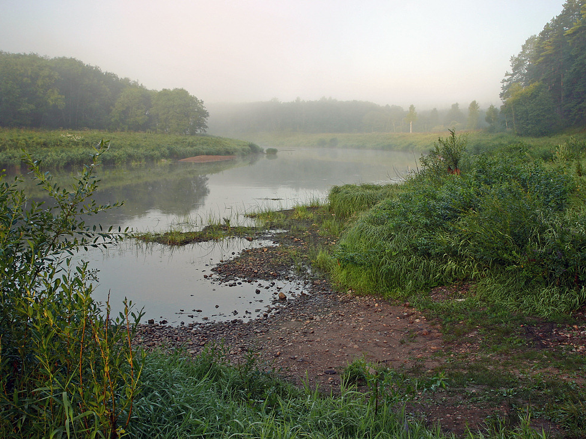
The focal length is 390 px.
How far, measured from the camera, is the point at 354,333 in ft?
13.4

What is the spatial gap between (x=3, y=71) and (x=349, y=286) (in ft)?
133

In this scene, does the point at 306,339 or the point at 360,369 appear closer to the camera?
the point at 360,369

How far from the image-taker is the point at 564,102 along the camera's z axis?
2209cm

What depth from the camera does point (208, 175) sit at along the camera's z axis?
2135 centimetres

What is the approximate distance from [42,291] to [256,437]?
1208 mm

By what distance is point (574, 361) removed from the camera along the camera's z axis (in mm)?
2798

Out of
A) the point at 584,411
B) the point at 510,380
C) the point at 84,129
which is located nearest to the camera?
the point at 584,411

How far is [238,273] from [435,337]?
3.48m

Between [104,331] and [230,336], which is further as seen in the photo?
[230,336]

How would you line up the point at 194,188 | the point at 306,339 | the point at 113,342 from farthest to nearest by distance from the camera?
the point at 194,188, the point at 306,339, the point at 113,342

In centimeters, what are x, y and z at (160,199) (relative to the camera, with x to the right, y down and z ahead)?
(-466, -72, 1384)

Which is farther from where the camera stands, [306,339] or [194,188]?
[194,188]

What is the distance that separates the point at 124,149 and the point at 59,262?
2882 cm

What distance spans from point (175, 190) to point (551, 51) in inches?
951

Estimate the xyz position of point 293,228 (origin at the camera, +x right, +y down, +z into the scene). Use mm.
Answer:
(17, 212, 9212)

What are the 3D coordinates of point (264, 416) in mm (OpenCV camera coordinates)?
(-146, 1024, 2038)

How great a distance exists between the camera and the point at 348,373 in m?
2.89

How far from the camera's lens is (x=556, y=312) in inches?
141

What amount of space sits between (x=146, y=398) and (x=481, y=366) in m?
2.40

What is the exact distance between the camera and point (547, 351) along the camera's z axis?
3.02m

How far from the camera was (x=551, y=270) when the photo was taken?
3973mm

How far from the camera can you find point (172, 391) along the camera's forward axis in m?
2.12
